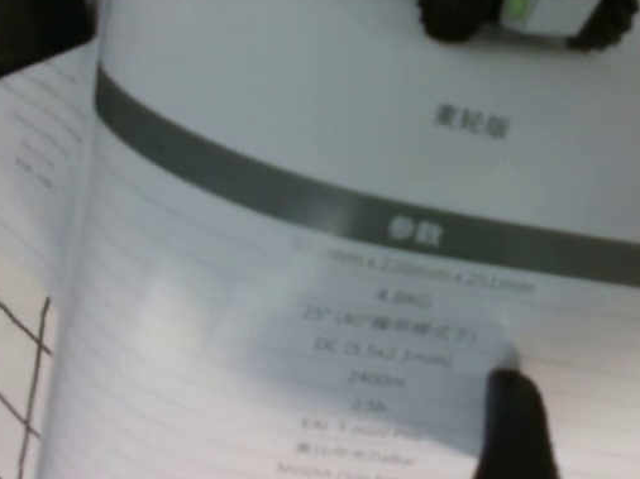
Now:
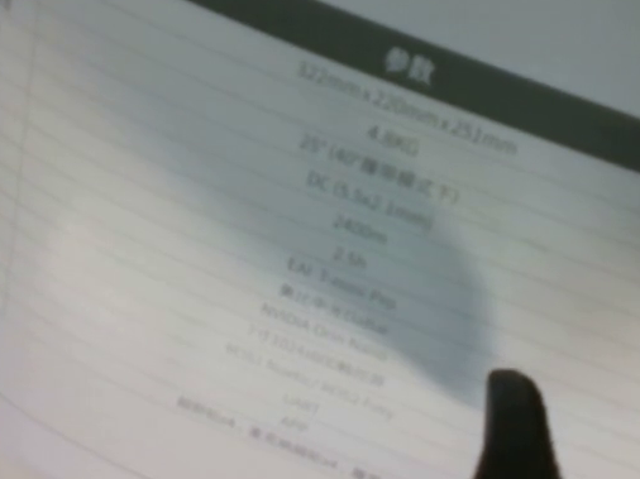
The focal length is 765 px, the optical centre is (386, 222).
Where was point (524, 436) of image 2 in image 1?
on the gripper
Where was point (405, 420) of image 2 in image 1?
out of view
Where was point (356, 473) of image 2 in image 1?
out of view
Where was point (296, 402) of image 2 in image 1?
out of view
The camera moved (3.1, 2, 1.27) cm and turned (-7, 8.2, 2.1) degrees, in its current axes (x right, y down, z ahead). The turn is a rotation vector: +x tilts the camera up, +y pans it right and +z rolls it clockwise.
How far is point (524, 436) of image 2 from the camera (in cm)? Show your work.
In image 1: it moves with the camera, so can't triangulate
Depth ≈ 9.4 cm
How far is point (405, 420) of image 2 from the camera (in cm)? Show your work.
In image 1: out of view, so can't triangulate
Depth ≈ 13.6 cm
